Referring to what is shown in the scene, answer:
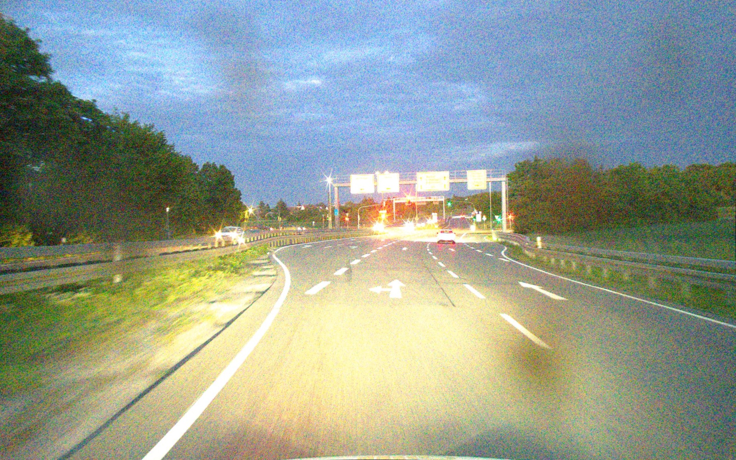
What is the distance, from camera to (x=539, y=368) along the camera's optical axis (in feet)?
22.0

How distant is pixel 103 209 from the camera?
4364 cm

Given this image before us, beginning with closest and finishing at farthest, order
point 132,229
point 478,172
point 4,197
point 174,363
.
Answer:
point 174,363, point 4,197, point 132,229, point 478,172

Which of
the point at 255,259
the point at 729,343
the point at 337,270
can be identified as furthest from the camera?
the point at 255,259

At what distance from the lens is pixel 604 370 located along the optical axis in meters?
6.72

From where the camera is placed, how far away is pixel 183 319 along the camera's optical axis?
10217 mm

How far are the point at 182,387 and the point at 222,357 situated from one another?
1291 millimetres

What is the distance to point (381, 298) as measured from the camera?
13.4 metres

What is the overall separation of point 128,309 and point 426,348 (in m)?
6.23

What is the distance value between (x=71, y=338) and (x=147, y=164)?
42.7 metres

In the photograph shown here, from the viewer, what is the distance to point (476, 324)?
32.7 feet

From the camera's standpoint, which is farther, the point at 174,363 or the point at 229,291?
the point at 229,291

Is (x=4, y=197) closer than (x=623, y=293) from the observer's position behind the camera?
No

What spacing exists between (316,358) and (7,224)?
30591mm

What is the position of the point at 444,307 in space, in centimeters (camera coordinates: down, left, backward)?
(151, -137, -1212)

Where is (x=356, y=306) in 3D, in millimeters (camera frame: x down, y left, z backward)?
(1491, 349, -12135)

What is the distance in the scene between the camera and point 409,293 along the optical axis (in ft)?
47.1

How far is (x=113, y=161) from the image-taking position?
41.5 metres

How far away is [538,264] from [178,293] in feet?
60.8

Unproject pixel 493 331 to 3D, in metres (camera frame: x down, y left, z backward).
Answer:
(1.49, -1.79, -9.22)

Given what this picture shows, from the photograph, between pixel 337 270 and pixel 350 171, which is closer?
pixel 337 270

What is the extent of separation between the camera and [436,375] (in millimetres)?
6410

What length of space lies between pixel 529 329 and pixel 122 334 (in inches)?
236
